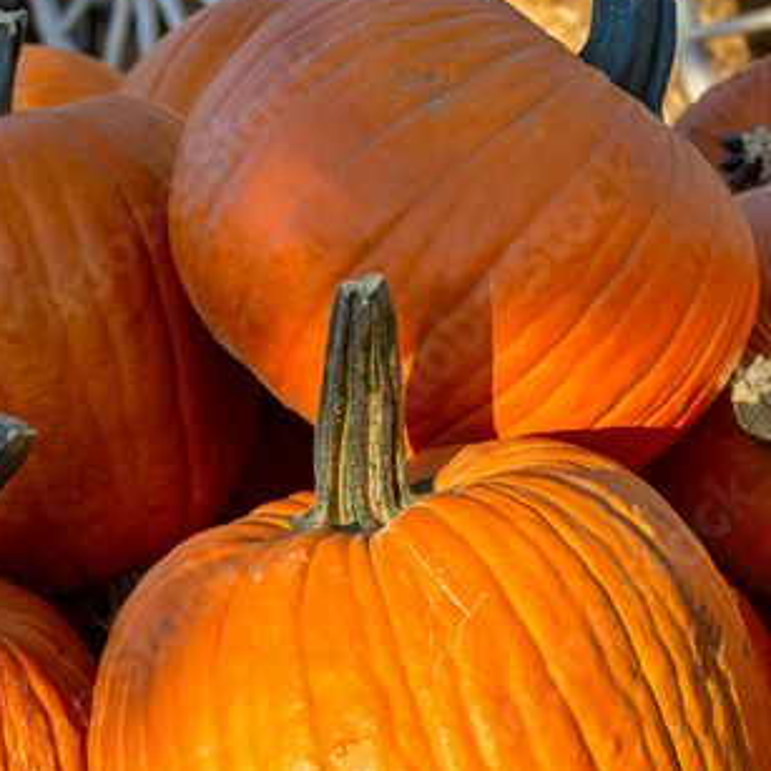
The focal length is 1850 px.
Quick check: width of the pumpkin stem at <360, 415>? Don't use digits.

Four centimetres

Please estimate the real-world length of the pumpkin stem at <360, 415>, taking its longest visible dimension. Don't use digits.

Twelve centimetres

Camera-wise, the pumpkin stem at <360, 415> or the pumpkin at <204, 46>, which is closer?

The pumpkin stem

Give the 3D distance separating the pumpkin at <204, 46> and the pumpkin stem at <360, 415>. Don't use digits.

Forty-eight centimetres

